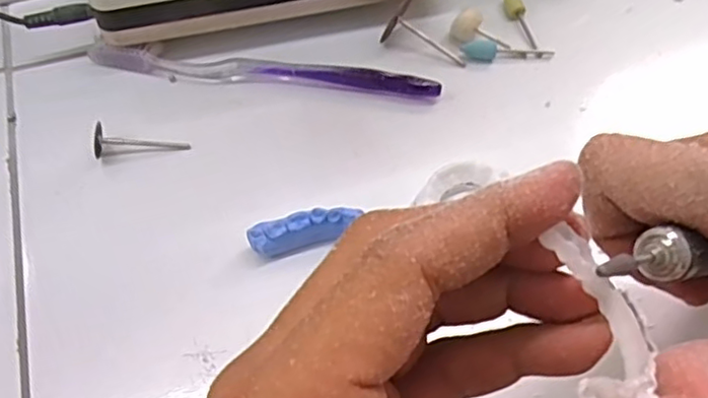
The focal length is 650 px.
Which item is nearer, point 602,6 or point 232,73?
point 232,73

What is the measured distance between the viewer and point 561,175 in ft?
0.50

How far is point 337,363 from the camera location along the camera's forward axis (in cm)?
12.9

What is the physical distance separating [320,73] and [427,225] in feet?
0.70

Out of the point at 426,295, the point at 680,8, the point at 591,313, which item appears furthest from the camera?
the point at 680,8

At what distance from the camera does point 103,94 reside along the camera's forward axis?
34.5 cm

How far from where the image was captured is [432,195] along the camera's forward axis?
0.969ft

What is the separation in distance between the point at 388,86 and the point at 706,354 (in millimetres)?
215

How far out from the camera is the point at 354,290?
5.35 inches

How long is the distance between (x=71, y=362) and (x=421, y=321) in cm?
18.2

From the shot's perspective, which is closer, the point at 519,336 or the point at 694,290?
the point at 519,336

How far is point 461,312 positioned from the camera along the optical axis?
173 mm

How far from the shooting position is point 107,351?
262 millimetres

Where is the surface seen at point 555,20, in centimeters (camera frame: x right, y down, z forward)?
(11.5, -10.2, 37.1)

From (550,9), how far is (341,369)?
1.011ft

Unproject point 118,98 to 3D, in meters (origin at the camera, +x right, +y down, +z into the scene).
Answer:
(-0.125, -0.053, 0.343)

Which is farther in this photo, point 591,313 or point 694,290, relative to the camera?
point 694,290

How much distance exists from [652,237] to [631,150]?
0.083 ft

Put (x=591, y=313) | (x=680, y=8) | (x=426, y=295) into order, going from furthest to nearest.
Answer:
(x=680, y=8) → (x=591, y=313) → (x=426, y=295)

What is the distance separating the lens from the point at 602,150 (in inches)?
7.47

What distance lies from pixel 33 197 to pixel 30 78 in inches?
3.26

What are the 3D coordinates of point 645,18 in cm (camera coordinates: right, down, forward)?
(16.9, -10.4, 37.5)

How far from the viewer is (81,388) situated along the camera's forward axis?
0.25 metres
